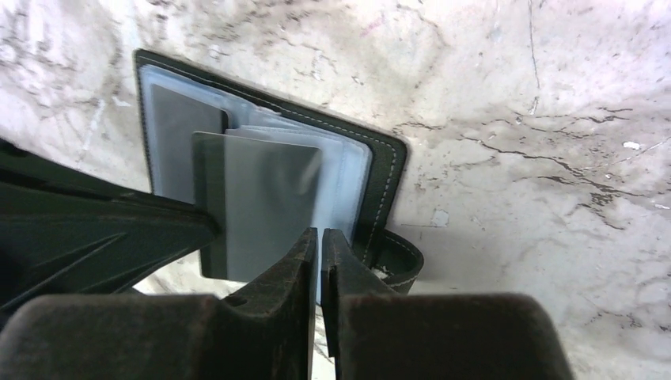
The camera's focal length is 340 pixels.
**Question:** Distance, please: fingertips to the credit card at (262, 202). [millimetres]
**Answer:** I estimate 32 mm.

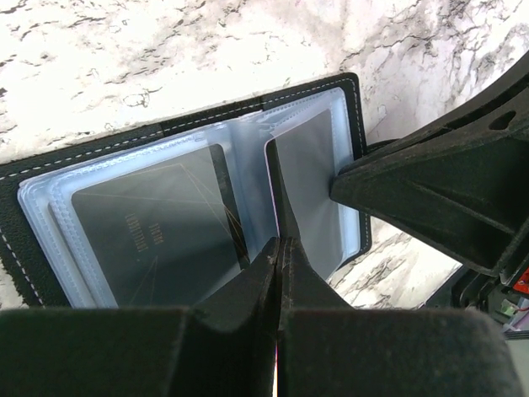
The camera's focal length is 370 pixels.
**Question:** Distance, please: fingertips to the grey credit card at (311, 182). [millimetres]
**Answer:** I estimate 36 mm.

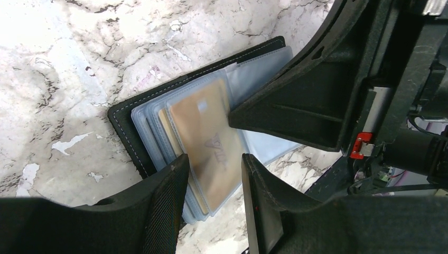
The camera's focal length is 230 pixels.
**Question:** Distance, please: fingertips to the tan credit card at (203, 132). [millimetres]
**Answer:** I estimate 23 mm.

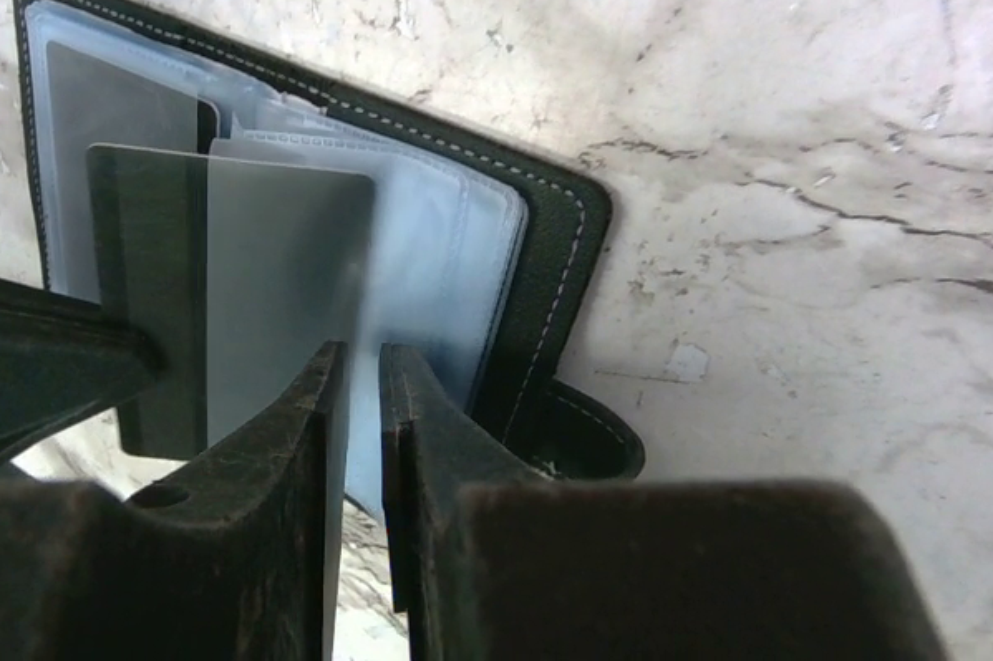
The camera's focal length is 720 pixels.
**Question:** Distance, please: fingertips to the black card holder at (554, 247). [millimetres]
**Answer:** I estimate 46 mm.

